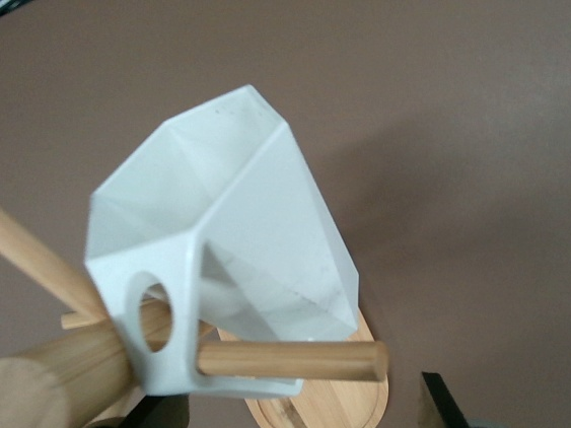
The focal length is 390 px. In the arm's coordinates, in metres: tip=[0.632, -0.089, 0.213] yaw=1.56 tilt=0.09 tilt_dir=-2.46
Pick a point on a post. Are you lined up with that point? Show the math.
Post: at (61, 385)
Where the gripper would land: (329, 307)
Gap right in the picture ≈ -0.051 m
Gap up in the picture ≈ 0.030 m, ignoring height (the point only appears below the landing spot because of the viewpoint)
Picture right, in the arm's axes = (cos(yaw), sin(yaw)) = (cos(1.56), sin(1.56)) = (0.011, 1.000)
Picture up, in the arm's axes = (-sin(yaw), cos(yaw)) = (-1.000, 0.011)
Move = gap right * picture right + gap up * picture up = -0.051 * (0.011, 1.000) + 0.030 * (-1.000, 0.011) = (-0.031, -0.051) m
New position = tip + move = (0.632, -0.089) + (-0.031, -0.051) = (0.601, -0.140) m
Distance to move = sqrt((-0.031)^2 + (-0.051)^2) = 0.060 m
Lined up (within 0.02 m)? 0.060 >= 0.02, so no
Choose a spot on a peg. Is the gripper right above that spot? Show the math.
Peg: at (295, 360)
Where the gripper would land: (329, 307)
Gap right in the picture ≈ 0.006 m, ignoring height (the point only appears left of the landing spot because of the viewpoint)
Gap up in the picture ≈ 0.034 m, ignoring height (the point only appears below the landing spot because of the viewpoint)
Picture right, in the arm's axes = (cos(yaw), sin(yaw)) = (cos(1.56), sin(1.56)) = (0.011, 1.000)
Picture up, in the arm's axes = (-sin(yaw), cos(yaw)) = (-1.000, 0.011)
Move = gap right * picture right + gap up * picture up = 0.006 * (0.011, 1.000) + 0.034 * (-1.000, 0.011) = (-0.034, 0.006) m
New position = tip + move = (0.632, -0.089) + (-0.034, 0.006) = (0.598, -0.083) m
Distance to move = sqrt((-0.034)^2 + 0.006^2) = 0.035 m
Lined up (within 0.02 m)? 0.035 >= 0.02, so no
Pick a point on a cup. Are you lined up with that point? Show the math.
Cup: at (228, 269)
Where the gripper would land: (329, 307)
Gap right in the picture ≈ -0.018 m
Gap up in the picture ≈ 0.057 m
Picture right, in the arm's axes = (cos(yaw), sin(yaw)) = (cos(1.56), sin(1.56)) = (0.011, 1.000)
Picture up, in the arm's axes = (-sin(yaw), cos(yaw)) = (-1.000, 0.011)
Move = gap right * picture right + gap up * picture up = -0.018 * (0.011, 1.000) + 0.057 * (-1.000, 0.011) = (-0.057, -0.017) m
New position = tip + move = (0.632, -0.089) + (-0.057, -0.017) = (0.575, -0.106) m
Distance to move = sqrt((-0.057)^2 + (-0.017)^2) = 0.059 m
Lined up (within 0.02 m)? 0.059 >= 0.02, so no
